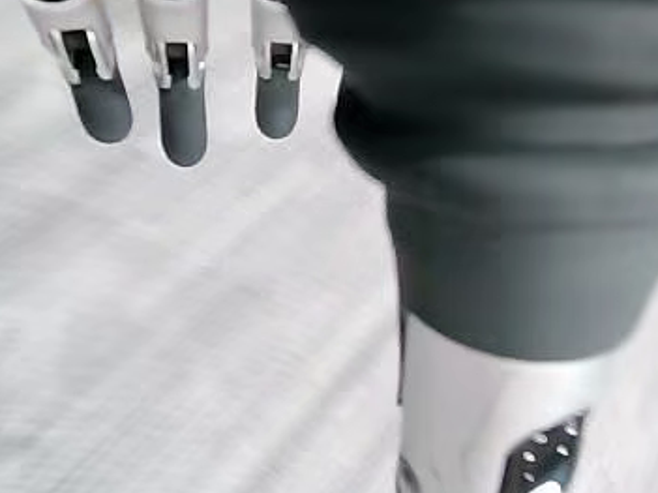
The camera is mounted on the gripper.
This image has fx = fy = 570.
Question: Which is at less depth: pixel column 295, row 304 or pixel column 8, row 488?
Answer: pixel column 8, row 488

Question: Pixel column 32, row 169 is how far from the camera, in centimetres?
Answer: 55.4

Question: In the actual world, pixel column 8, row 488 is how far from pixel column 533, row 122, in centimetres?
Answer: 62.8

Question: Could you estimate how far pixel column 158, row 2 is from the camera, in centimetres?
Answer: 15.0

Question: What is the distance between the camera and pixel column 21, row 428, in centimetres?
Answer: 53.7

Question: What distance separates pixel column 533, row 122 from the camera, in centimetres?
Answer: 5.9

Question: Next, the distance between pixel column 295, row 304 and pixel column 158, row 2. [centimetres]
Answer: 62.2

